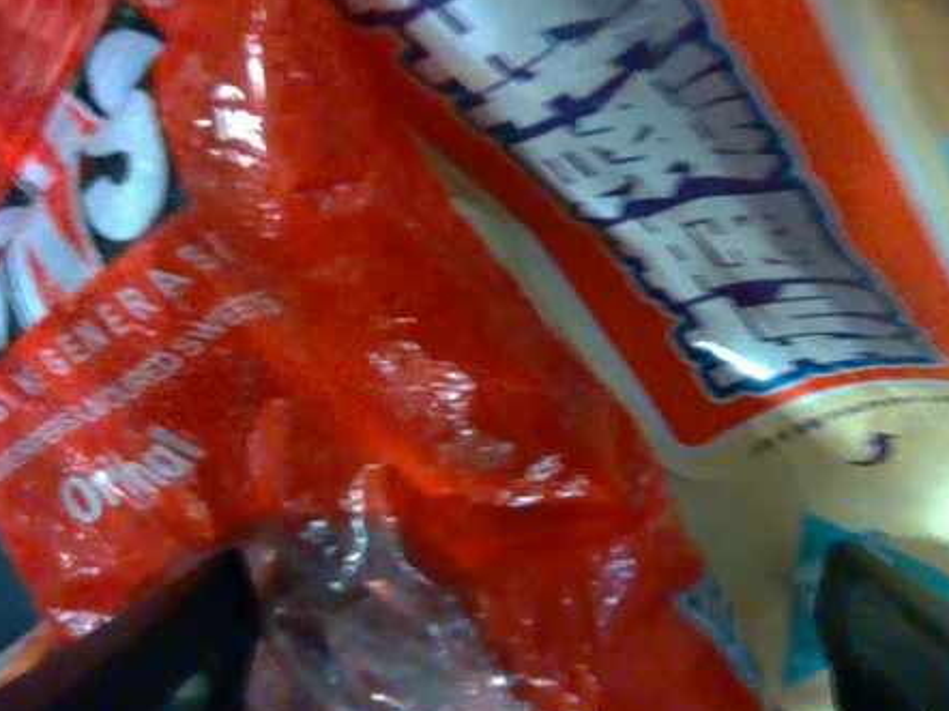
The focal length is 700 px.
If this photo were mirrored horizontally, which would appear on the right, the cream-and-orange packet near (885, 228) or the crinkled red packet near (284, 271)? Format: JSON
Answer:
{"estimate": "the crinkled red packet"}
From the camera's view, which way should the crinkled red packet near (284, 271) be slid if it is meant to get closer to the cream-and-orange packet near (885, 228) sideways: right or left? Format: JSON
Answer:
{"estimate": "right"}
